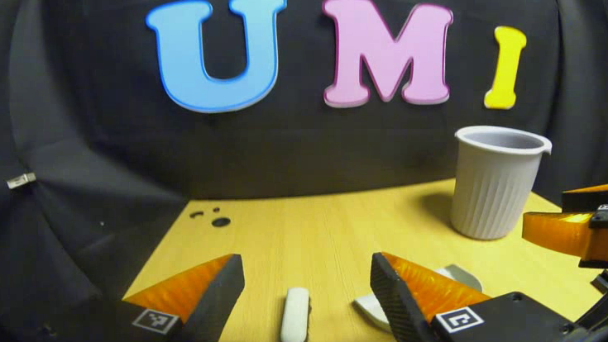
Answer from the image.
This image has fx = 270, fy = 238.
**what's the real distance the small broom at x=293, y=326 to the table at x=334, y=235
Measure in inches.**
13.1 inches.

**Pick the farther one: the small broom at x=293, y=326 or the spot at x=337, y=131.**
The spot at x=337, y=131.

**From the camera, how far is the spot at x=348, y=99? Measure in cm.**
63.6 centimeters.

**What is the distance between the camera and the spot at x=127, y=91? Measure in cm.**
55.3 centimeters.

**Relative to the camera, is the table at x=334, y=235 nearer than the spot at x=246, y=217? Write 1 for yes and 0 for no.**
1

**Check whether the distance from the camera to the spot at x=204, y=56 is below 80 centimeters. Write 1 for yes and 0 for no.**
1

